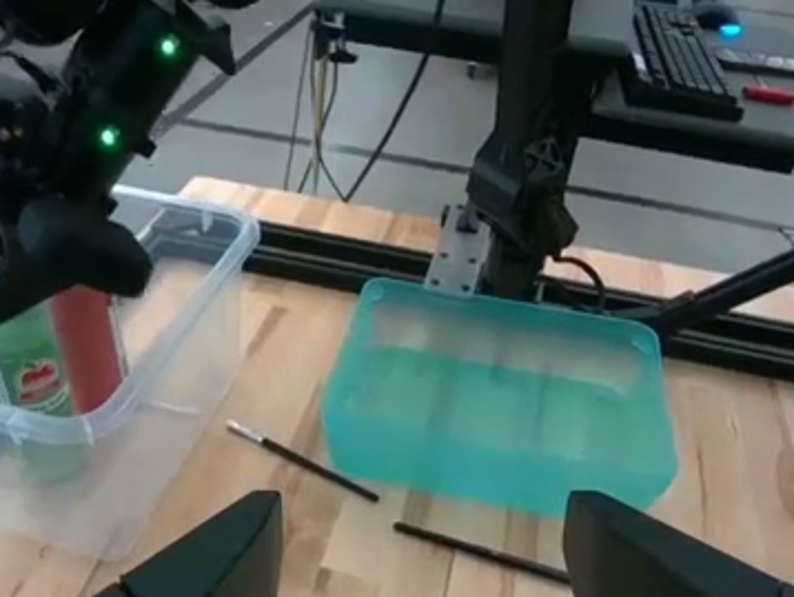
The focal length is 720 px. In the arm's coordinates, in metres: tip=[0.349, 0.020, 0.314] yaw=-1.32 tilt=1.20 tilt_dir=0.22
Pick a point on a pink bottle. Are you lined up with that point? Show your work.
Pink bottle: at (98, 351)
Spot straight below the gripper: below the picture
Gap right in the picture ≈ -0.179 m
Gap up in the picture ≈ 0.321 m
Picture right, in the arm's axes = (cos(yaw), sin(yaw)) = (cos(-1.32), sin(-1.32)) = (0.248, -0.969)
Picture up, in the arm's axes = (-sin(yaw), cos(yaw)) = (0.969, 0.248)
Move = gap right * picture right + gap up * picture up = -0.179 * (0.248, -0.969) + 0.321 * (0.969, 0.248) = (0.267, 0.253) m
New position = tip + move = (0.349, 0.020) + (0.267, 0.253) = (0.616, 0.273) m
Length of the move = sqrt(0.267^2 + 0.253^2) = 0.368 m
Lined up (within 0.02 m)? 0.368 >= 0.02, so no
